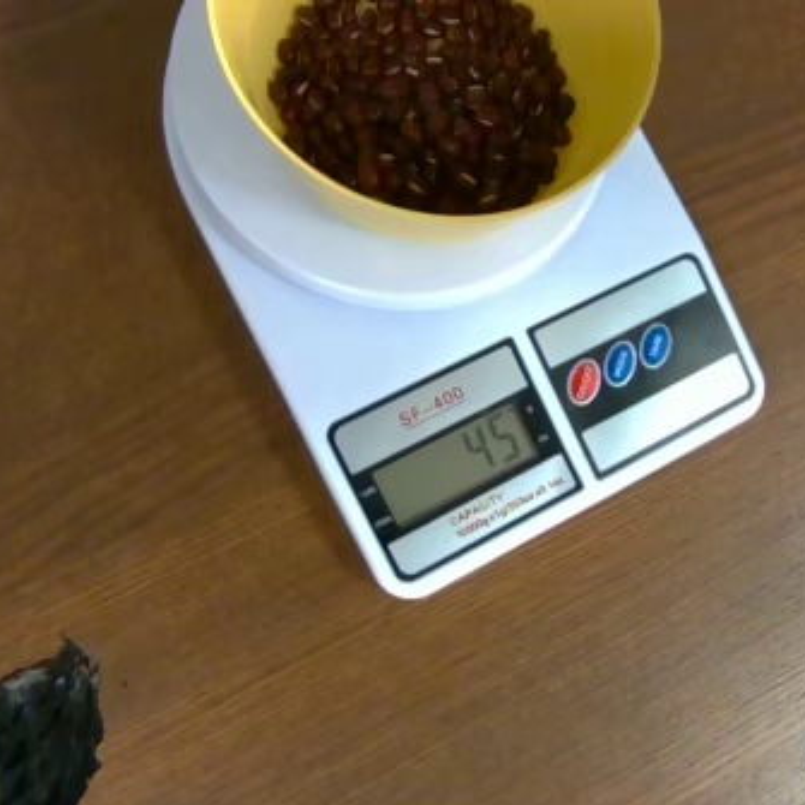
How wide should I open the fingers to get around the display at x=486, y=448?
roughly 1.9cm
